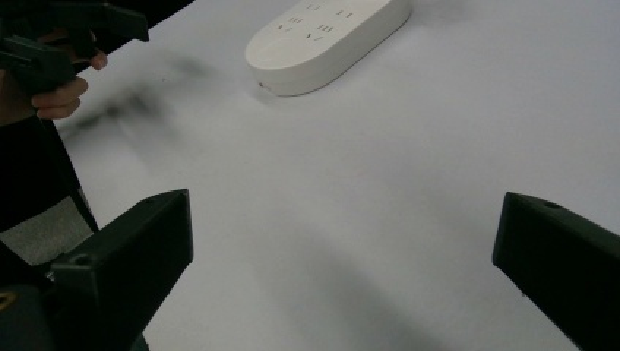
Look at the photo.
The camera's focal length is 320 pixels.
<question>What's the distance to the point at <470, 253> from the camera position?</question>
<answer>approx. 0.160 m</answer>
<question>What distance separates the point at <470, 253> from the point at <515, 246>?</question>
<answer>approx. 0.081 m</answer>
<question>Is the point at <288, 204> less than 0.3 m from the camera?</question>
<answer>yes</answer>
